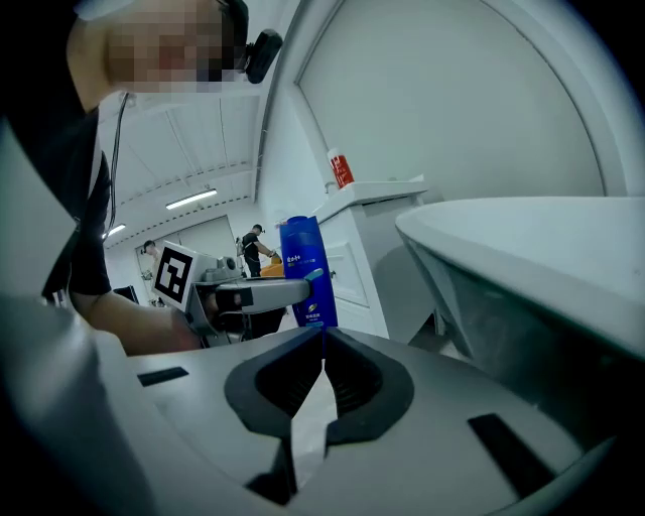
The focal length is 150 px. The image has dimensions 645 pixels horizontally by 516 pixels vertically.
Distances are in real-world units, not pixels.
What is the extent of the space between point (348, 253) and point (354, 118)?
3.613 ft

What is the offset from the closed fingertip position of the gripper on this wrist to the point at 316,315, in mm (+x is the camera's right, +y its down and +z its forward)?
(-2, 19, 63)

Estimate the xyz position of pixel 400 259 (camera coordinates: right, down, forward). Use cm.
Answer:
(28.0, 2.0, 52.8)

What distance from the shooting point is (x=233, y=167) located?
2.817m

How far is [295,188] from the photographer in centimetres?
179.7

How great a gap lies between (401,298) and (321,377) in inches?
24.65

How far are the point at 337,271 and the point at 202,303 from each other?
0.473m

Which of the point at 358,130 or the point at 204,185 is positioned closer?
the point at 358,130

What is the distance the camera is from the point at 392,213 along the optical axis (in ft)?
1.742

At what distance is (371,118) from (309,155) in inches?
26.36

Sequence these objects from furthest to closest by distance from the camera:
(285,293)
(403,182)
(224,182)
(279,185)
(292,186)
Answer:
(224,182) > (279,185) > (292,186) > (403,182) > (285,293)

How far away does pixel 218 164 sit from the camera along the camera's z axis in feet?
8.316

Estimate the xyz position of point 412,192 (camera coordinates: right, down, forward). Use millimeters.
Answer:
(346, -241, 527)

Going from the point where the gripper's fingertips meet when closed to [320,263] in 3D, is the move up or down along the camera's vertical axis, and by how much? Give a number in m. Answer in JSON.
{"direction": "up", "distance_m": 0.042}

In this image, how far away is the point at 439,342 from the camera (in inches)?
24.57

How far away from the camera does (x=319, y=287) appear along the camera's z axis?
6.73 inches

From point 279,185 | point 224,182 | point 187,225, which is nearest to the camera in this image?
point 279,185

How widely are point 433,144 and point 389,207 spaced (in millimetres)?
500

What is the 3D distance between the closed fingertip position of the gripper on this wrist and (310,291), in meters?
0.065

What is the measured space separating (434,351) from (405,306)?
38.4 cm

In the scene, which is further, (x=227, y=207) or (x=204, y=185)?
(x=227, y=207)

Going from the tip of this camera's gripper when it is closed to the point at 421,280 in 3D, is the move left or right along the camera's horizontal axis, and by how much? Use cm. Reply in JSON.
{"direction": "right", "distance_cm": 43.6}

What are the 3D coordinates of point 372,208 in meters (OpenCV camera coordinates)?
(0.157, -0.152, 0.478)

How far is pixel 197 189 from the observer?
281.2cm

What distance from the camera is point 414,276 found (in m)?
0.571

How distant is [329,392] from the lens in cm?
59.3

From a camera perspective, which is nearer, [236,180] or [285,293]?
[285,293]
